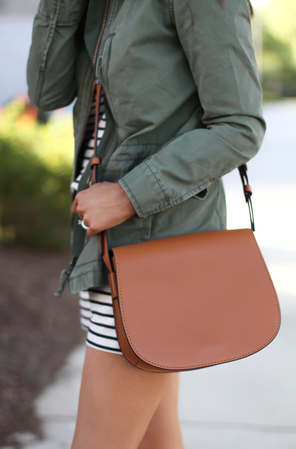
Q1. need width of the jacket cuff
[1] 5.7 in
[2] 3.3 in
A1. 2

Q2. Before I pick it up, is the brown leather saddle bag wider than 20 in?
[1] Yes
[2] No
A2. 2

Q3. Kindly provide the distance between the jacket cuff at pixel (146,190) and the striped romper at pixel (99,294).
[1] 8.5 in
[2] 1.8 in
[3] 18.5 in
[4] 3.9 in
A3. 1

